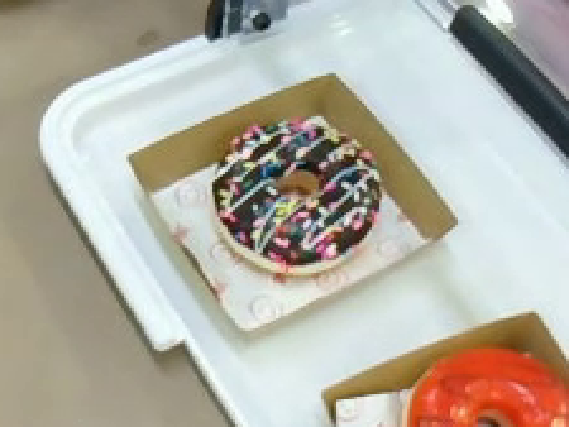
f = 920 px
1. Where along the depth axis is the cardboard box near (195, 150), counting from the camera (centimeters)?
52.2
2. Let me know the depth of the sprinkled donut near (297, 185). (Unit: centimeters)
49.9
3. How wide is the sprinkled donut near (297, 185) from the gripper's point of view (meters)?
0.091
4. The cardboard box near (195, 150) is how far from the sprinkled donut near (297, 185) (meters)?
0.067
